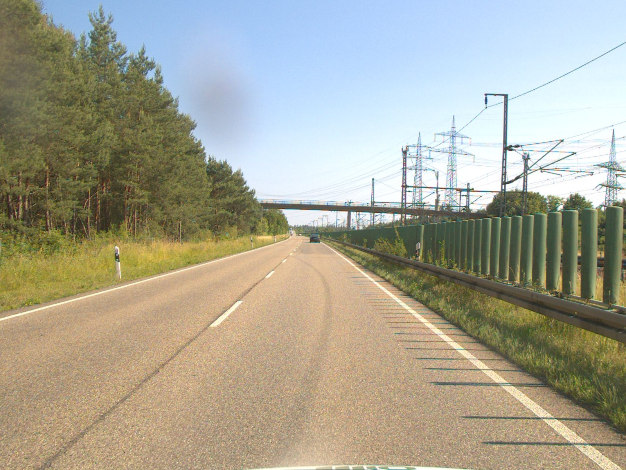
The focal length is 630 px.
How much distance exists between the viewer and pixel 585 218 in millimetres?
8727

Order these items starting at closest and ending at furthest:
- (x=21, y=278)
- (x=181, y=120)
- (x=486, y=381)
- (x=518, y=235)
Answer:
(x=486, y=381)
(x=518, y=235)
(x=21, y=278)
(x=181, y=120)

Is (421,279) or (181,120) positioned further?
(181,120)

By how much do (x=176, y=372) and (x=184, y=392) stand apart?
100cm

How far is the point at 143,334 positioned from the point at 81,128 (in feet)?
81.7

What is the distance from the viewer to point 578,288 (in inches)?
367

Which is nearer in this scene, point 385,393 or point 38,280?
point 385,393

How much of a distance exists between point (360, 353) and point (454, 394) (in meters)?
2.34

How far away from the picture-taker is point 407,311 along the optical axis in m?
13.0

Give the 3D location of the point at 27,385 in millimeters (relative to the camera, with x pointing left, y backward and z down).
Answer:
(2900, -6538, 1461)

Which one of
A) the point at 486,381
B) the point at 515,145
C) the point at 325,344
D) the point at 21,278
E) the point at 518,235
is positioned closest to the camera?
the point at 486,381

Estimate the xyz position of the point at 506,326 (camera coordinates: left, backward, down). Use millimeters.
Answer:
(-2973, -9654, 1349)

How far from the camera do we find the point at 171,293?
54.2 ft

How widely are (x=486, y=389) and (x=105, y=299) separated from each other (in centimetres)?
1088

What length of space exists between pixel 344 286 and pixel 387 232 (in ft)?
45.3

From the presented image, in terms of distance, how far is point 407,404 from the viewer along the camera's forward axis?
18.9 feet

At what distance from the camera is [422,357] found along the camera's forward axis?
8.02 m

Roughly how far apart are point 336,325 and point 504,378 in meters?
4.23

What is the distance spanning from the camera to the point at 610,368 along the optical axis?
22.3 ft

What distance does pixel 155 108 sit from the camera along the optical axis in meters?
43.6

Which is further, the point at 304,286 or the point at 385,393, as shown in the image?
the point at 304,286

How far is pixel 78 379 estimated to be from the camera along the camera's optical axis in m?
6.76

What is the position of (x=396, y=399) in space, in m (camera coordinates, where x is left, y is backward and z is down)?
(-0.79, -5.98, 1.49)
